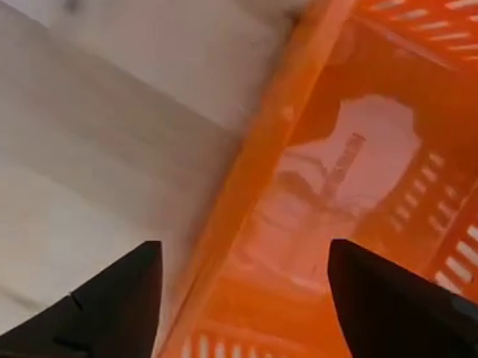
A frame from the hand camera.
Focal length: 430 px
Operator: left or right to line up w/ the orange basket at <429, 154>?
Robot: right
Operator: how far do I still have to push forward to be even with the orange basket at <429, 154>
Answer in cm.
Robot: around 8.0 centimeters
